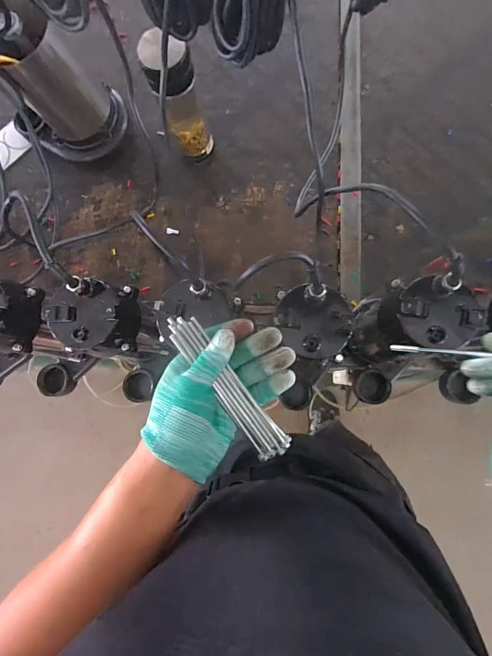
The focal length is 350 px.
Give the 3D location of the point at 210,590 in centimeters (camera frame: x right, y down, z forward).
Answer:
(-2.3, 16.9, 22.4)

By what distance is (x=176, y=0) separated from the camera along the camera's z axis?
338 mm

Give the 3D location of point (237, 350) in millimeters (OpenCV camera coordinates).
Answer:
(-8, 22, 343)

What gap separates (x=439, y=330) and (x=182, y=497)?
30.7cm

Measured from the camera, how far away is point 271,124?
653mm

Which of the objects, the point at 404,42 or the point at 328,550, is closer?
the point at 328,550

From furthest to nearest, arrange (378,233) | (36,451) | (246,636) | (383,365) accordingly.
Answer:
(36,451) → (378,233) → (383,365) → (246,636)

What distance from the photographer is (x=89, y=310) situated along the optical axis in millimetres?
407

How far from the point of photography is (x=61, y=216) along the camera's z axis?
665 millimetres

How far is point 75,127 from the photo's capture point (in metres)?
0.61

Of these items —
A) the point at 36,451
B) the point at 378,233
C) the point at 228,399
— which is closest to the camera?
the point at 228,399

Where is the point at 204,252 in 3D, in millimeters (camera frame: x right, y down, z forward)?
(-76, -136, 631)

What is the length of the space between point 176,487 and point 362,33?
85.1 cm

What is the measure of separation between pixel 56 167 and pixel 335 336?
24.12 inches

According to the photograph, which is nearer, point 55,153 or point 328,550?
point 328,550

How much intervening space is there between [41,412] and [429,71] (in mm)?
1948

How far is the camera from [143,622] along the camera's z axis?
203 millimetres

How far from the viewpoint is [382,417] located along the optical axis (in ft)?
4.29

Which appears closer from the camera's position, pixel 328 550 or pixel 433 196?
pixel 328 550

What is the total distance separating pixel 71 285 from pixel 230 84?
53.8cm

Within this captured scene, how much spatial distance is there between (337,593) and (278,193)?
590mm

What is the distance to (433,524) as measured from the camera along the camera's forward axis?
118.2 centimetres

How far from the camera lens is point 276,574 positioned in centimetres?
24.1
